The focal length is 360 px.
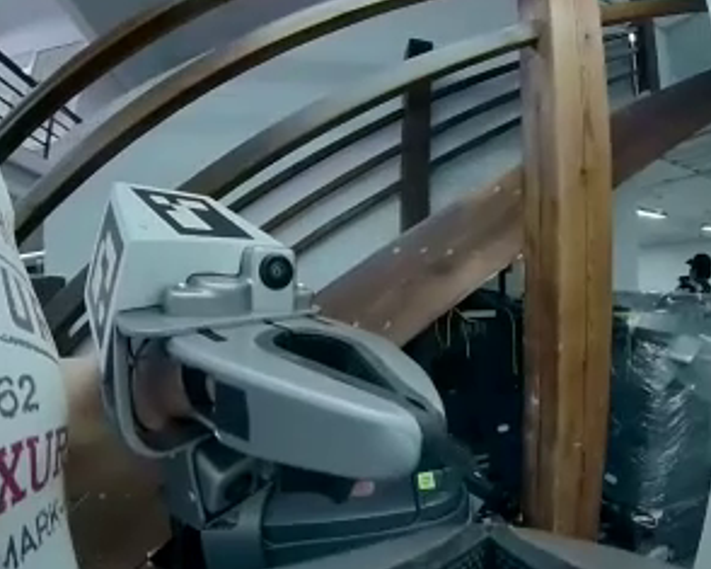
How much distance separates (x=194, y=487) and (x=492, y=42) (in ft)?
3.09

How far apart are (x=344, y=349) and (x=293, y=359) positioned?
3.6 centimetres

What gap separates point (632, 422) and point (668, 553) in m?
0.60

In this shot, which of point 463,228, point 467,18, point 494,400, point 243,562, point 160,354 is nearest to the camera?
point 160,354

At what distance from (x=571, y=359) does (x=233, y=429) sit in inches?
29.47

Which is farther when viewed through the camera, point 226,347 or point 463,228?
point 463,228

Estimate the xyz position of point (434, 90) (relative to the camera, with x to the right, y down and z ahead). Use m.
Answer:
(0.431, -1.267, 2.293)

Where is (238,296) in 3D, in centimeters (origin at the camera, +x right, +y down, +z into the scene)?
(-5.5, 0.5, 18.2)

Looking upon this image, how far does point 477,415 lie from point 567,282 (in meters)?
0.81

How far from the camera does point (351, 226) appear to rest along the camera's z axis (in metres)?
2.25

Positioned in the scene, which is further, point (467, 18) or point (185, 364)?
point (467, 18)

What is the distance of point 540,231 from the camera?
30.03 inches

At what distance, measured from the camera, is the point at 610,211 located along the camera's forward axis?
69.8cm

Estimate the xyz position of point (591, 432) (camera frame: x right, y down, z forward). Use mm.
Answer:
(529, 341, 676)

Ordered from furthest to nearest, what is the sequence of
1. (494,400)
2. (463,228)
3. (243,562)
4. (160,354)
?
1. (494,400)
2. (463,228)
3. (243,562)
4. (160,354)

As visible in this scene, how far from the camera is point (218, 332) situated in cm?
16.0

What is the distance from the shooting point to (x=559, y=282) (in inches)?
26.89

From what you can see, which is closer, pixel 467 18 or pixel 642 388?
pixel 642 388

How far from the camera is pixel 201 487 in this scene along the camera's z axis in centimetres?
16.4

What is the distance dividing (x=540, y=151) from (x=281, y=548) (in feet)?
3.29

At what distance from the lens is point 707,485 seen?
31.14 inches

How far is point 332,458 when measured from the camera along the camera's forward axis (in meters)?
0.11

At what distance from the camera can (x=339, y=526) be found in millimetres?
636
